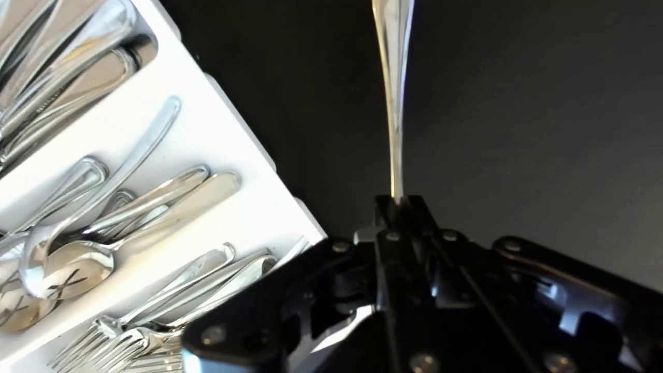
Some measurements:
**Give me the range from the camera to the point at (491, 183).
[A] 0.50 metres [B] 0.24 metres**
[B]

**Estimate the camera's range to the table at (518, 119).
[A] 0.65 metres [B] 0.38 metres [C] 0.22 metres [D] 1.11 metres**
[C]

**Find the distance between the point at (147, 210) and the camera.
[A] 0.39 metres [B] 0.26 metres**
[B]

